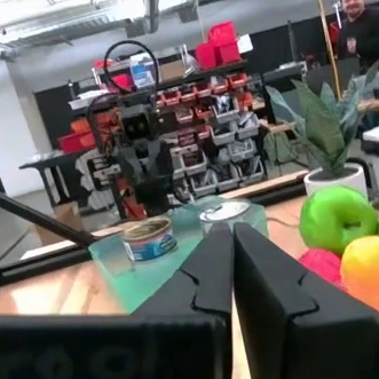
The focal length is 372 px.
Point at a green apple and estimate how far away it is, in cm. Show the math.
Pixel: (339, 218)
Edge pixels: (302, 237), (367, 200)
Apparent size = sqrt((367 - 302)**2 + (237 - 200)**2) = 75 px
Actual size ~ 7.4 cm
Distance from the camera = focal length * actual size / apparent size = 372 * 7.4 / 75 = 36.7 cm
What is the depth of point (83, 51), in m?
4.813
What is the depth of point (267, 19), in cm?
483.9
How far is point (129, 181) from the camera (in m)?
0.579
